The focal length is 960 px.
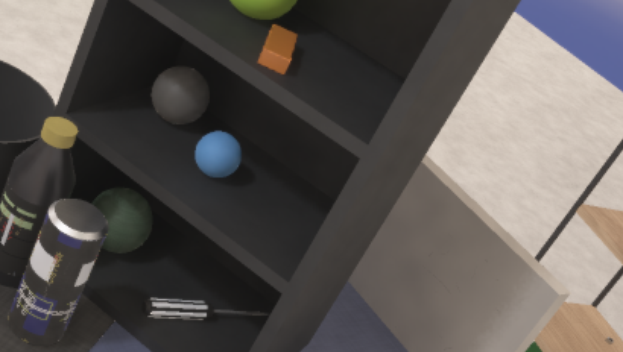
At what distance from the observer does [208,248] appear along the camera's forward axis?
104.1cm

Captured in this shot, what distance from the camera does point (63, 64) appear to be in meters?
2.855

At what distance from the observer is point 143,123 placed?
2.999 feet

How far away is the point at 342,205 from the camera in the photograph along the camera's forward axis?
764 mm

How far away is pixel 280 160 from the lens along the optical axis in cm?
97.2

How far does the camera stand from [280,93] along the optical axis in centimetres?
76.2

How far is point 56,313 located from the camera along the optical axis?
811 millimetres

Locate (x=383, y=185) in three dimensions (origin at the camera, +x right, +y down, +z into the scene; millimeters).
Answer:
(59, 8, 822)

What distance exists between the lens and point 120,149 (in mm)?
858

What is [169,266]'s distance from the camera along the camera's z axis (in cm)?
99.3
